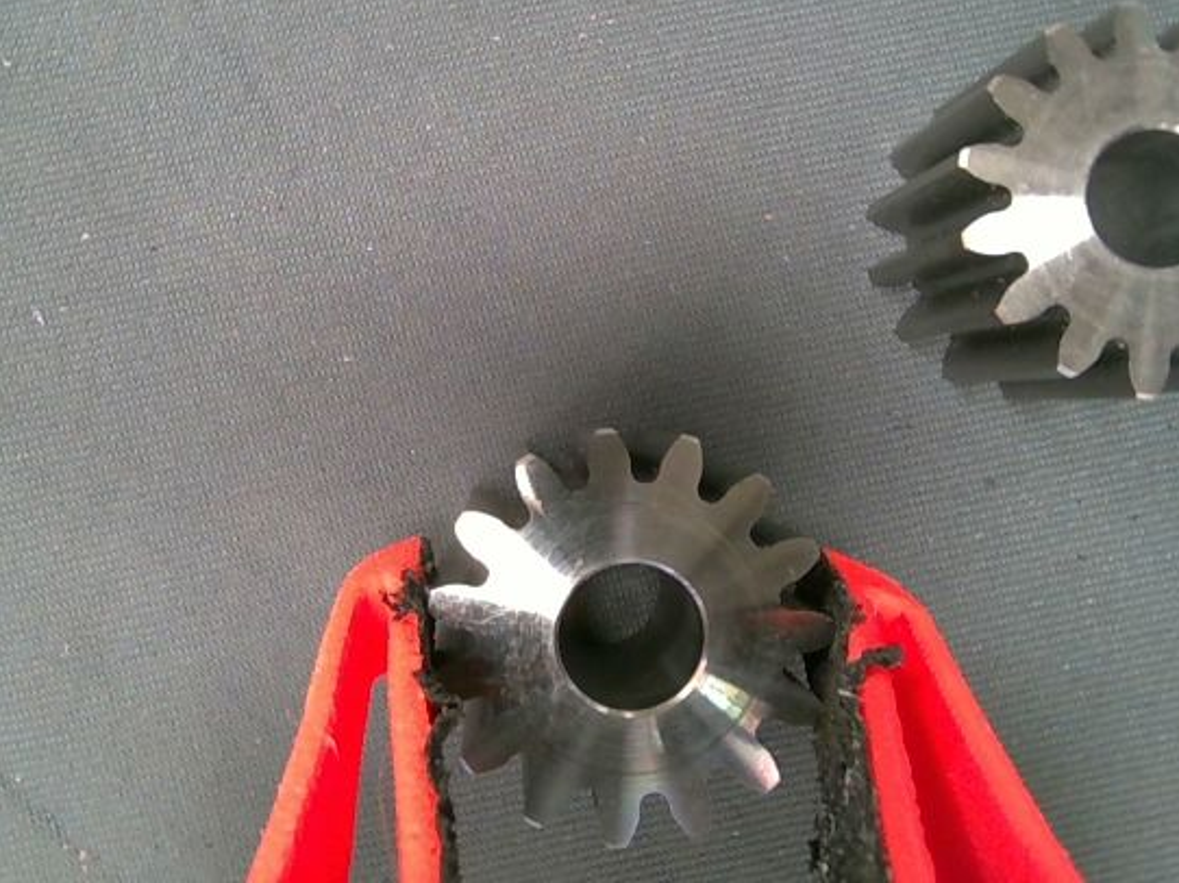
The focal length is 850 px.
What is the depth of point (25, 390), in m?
0.110
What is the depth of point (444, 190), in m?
0.112
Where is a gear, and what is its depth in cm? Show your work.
Position in the image: (631, 642)
Edges: (593, 437), (675, 817)
Span in pixels = √((675 - 593)² + (817 - 437)²) = 389 px
Physical span ≈ 3.9 cm
Distance from the camera = focal length × physical span / span in pixels = 850 × 3.9 / 389 = 8.5 cm
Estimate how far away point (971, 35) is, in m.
0.114
